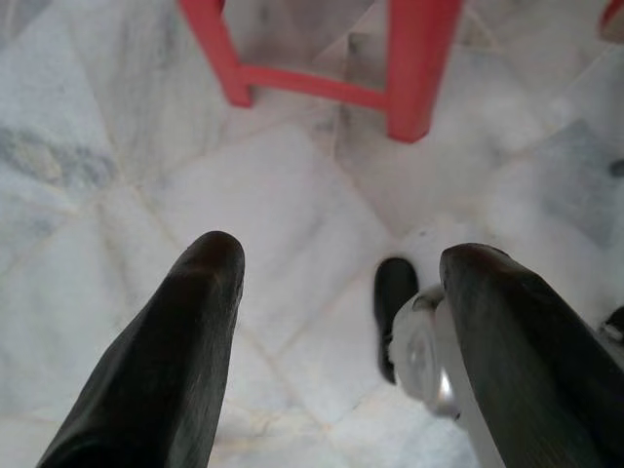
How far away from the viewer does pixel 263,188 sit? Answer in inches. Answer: Approximately 25.7 inches.
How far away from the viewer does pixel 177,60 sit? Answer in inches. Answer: Approximately 26.6 inches.
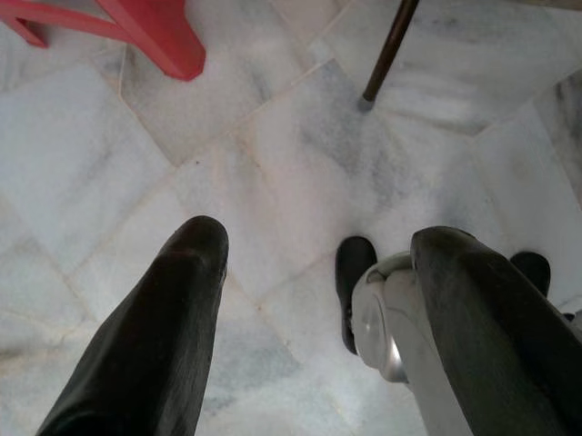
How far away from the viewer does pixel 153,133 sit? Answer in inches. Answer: Approximately 25.4 inches.
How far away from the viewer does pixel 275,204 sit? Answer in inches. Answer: Approximately 25.0 inches.
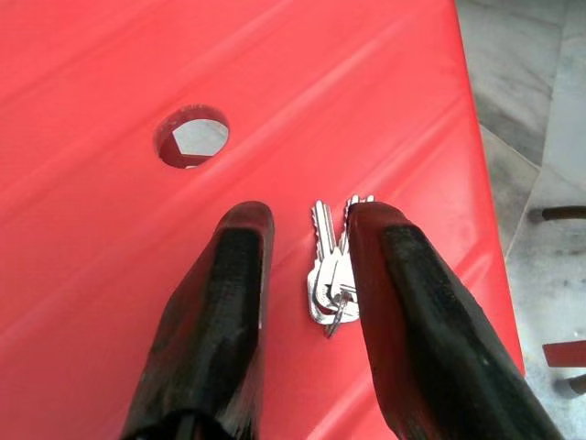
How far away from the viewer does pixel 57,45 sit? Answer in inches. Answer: Approximately 6.1 inches.
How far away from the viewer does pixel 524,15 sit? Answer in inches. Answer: Approximately 31.5 inches.
